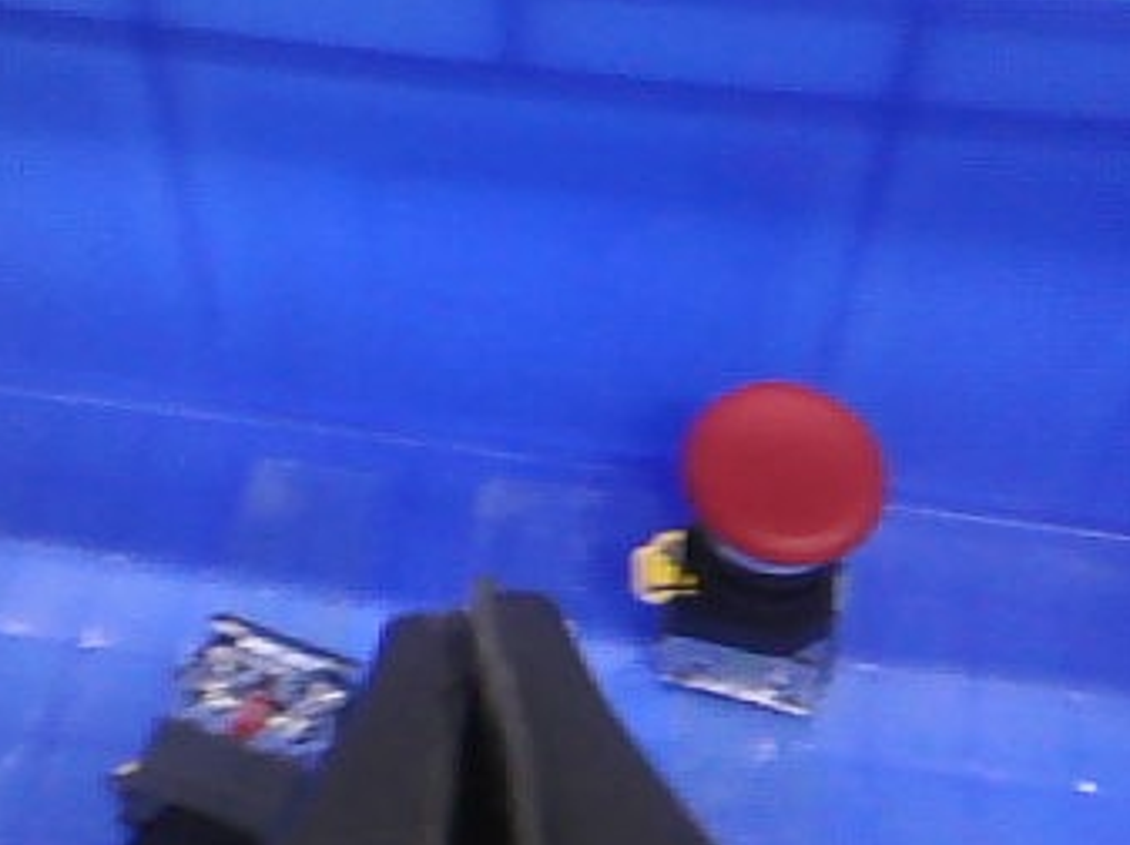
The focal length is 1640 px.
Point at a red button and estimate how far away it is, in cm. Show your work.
Pixel: (782, 467)
Endpoints: (685, 474), (883, 474)
Apparent size = 883 - 685 = 198 px
Real size: about 3.5 cm
Depth = focal length * real size / apparent size = 1640 * 3.5 / 198 = 29.0 cm
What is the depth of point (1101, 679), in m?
0.345
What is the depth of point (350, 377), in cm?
36.9
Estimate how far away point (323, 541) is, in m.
0.369
